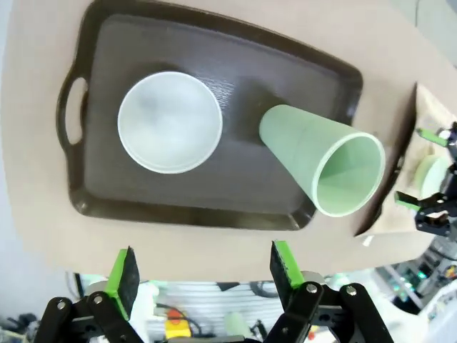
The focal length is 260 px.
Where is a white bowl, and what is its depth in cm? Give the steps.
Location: (170, 116)
Opposite edges: (118, 122), (222, 122)
Span in the image = 222 - 118 = 104 px
Real span ≈ 11.6 cm
Depth = focal length · real span / span in the image = 260 · 11.6 / 104 = 29.0 cm
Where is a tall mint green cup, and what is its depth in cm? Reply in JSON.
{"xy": [330, 176], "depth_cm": 29.2}
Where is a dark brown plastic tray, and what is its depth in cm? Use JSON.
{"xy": [255, 69], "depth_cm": 31.9}
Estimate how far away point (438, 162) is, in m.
0.422
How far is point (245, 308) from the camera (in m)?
0.806
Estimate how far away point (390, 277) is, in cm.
223.6
